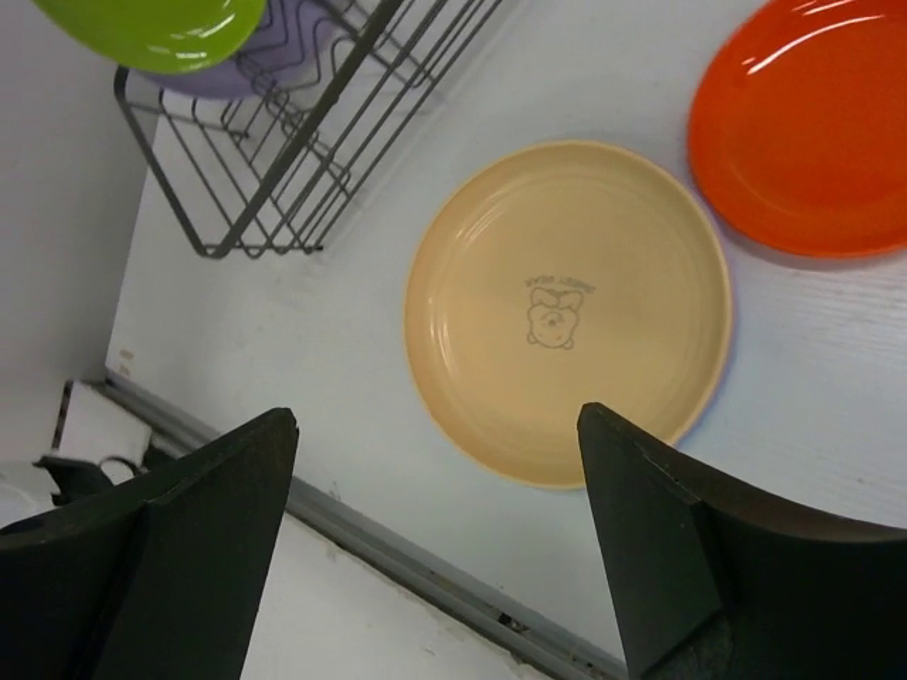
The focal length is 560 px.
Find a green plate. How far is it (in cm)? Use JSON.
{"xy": [162, 36], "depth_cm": 38.3}
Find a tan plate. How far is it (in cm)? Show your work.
Location: (569, 286)
Opposite edges: (415, 382), (716, 239)
Size in pixels = √((716 − 415)² + (382 − 239)²) = 333 px
Actual size ≈ 19.6 cm
Distance = focal length × actual size / size in pixels = 560 × 19.6 / 333 = 33.0 cm
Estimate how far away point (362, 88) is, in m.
0.476
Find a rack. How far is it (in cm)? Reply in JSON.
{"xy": [281, 159], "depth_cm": 35.8}
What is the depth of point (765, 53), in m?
0.296
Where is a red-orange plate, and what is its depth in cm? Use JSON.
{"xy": [798, 119], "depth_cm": 28.9}
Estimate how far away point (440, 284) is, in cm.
37.3
